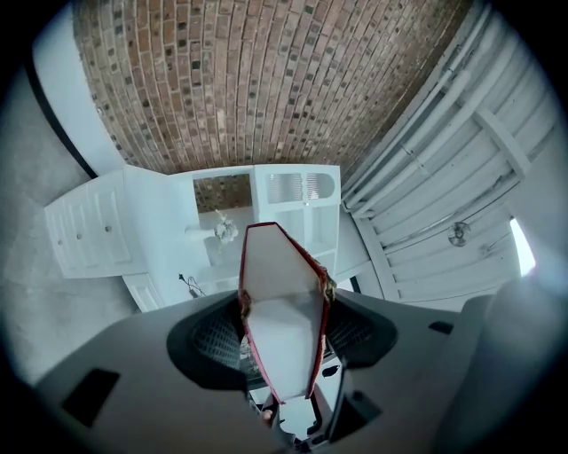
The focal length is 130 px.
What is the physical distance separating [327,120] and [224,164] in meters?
0.942

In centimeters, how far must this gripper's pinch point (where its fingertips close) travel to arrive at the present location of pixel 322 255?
139.1

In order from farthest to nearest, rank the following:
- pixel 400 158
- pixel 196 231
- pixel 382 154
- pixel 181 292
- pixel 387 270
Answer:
pixel 387 270
pixel 382 154
pixel 400 158
pixel 196 231
pixel 181 292

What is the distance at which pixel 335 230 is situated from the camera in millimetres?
1204

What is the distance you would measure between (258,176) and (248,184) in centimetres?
58.9

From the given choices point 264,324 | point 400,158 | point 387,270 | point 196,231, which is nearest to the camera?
point 264,324

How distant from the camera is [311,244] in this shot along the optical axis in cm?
132.0

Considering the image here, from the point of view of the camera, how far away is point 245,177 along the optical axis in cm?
127.4

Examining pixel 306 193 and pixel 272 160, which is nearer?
pixel 306 193

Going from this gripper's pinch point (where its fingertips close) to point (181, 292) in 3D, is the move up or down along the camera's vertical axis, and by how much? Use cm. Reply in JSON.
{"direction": "down", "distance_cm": 32.8}

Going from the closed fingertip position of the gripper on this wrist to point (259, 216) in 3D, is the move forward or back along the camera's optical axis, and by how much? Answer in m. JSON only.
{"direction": "forward", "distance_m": 0.787}

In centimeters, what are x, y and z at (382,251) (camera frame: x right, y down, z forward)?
(149.6, 39.3, 177.6)

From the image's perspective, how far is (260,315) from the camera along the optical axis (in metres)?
0.067

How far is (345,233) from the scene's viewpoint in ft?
6.221

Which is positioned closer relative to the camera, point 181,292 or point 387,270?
point 181,292

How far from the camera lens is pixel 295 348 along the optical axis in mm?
74

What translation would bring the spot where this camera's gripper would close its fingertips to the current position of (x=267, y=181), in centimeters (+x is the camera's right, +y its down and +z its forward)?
(-12.1, -35.5, 76.5)

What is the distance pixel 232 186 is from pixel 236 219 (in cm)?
42.7

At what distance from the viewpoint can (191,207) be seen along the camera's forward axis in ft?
3.133

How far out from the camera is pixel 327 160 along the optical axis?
1.314 metres

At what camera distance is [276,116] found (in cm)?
78.8

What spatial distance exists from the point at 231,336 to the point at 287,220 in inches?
47.51

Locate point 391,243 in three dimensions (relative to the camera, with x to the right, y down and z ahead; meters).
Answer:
(1.594, 0.262, 1.675)

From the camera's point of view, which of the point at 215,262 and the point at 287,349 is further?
the point at 215,262

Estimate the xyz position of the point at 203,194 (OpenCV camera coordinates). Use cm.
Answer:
(-87.1, -33.8, 130.4)

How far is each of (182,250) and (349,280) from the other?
2309 mm

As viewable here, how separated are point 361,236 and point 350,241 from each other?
23.8cm
